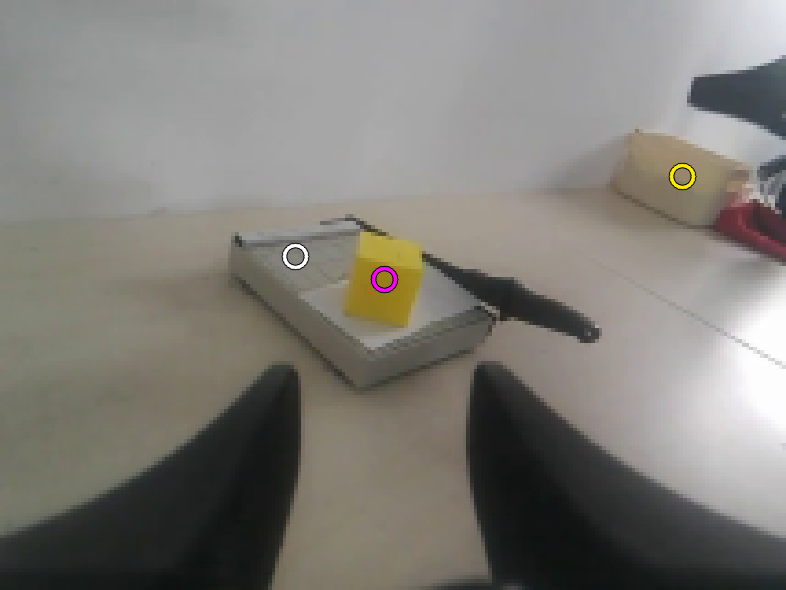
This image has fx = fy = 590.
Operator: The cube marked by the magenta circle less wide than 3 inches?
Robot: yep
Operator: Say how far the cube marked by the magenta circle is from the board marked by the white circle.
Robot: 5 inches
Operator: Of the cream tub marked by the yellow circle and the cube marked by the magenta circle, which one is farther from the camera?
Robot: It's the cream tub.
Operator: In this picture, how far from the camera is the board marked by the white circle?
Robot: Close to 24 inches.
